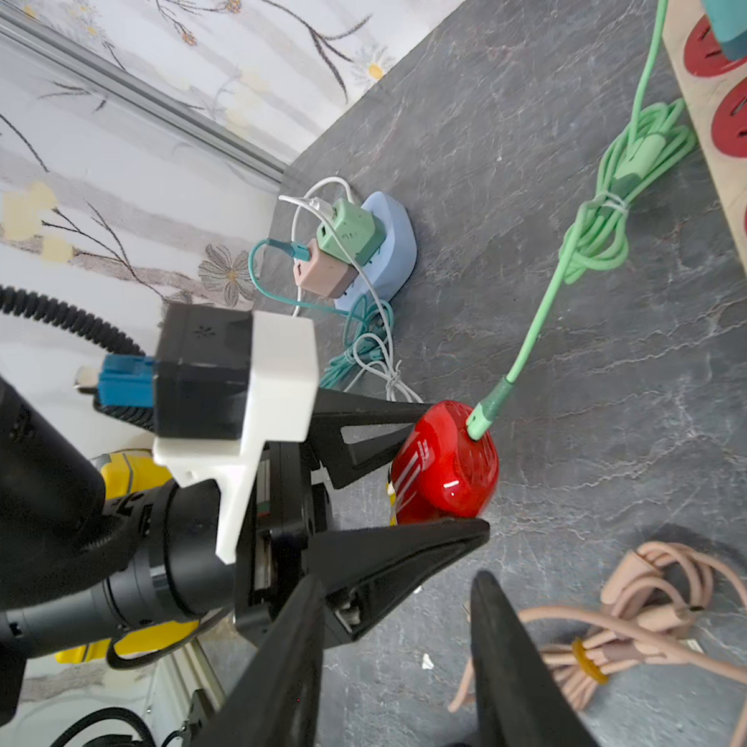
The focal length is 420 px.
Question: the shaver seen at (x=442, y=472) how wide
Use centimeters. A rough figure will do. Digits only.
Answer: 5

